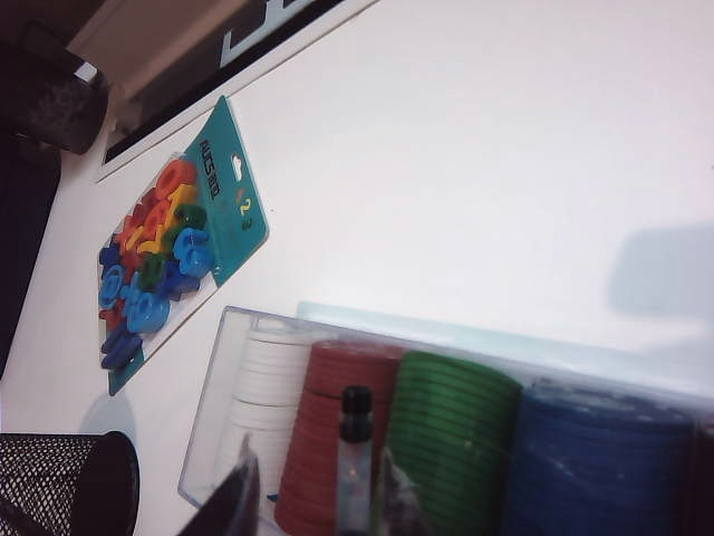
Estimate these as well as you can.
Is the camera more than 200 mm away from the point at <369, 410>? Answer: no
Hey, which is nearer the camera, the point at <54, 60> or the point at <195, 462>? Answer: the point at <195, 462>
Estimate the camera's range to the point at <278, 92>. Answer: 306 mm
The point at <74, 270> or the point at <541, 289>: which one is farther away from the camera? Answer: the point at <74, 270>
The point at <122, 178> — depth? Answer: 439 mm
